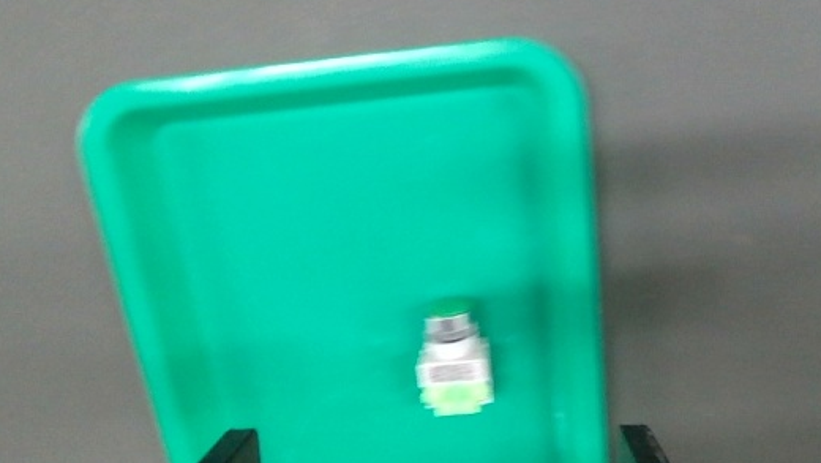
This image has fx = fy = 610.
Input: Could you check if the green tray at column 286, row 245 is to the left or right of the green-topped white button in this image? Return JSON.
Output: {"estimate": "left"}
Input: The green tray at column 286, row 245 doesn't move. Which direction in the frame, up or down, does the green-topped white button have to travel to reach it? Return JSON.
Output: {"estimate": "up"}
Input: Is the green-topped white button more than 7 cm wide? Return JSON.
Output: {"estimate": false}
